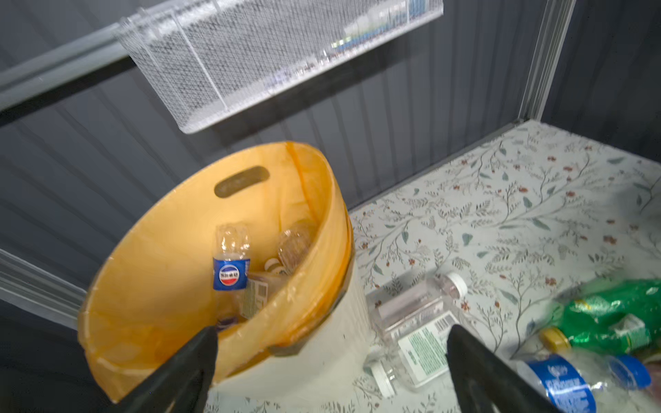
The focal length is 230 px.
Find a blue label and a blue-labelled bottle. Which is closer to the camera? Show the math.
Blue label: pixel (231, 264), depth ≈ 33.4 cm
Blue-labelled bottle: pixel (561, 382), depth ≈ 25.5 cm
Comparison: 25.5 < 33.4
Closer to the camera: blue-labelled bottle
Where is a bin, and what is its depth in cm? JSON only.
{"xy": [143, 286], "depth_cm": 27.3}
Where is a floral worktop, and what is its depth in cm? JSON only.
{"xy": [501, 200], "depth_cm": 49.8}
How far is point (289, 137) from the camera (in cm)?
48.2
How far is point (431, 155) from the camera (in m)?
0.65
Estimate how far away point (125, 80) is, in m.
0.34
